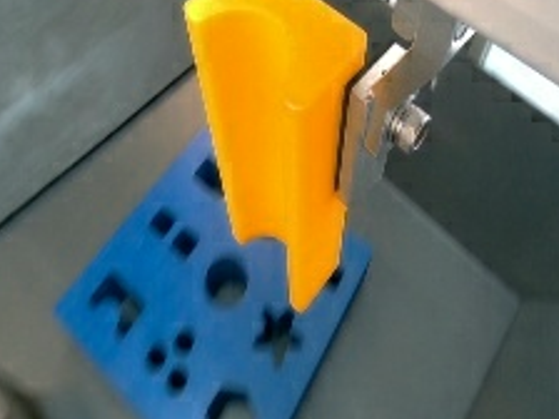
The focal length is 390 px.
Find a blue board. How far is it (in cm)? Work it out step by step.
Location: (198, 330)
Opposite edges: (106, 249), (305, 387)
Apparent size = sqrt((305 - 106)^2 + (387 - 249)^2) = 242 px
Real size: about 22.6 cm
Depth = focal length * real size / apparent size = 390 * 22.6 / 242 = 36.4 cm
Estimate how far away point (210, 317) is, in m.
0.369
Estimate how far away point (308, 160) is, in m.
0.117
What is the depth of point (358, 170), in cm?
12.2
